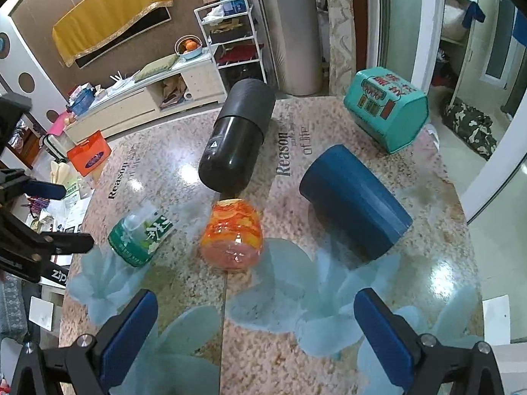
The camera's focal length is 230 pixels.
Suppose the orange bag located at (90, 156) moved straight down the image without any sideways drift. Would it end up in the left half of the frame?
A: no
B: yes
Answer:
B
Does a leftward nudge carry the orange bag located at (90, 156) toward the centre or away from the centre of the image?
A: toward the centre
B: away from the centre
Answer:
B
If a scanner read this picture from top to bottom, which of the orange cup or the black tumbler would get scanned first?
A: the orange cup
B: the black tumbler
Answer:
B
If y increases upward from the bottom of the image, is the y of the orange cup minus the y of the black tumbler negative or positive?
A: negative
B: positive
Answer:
A
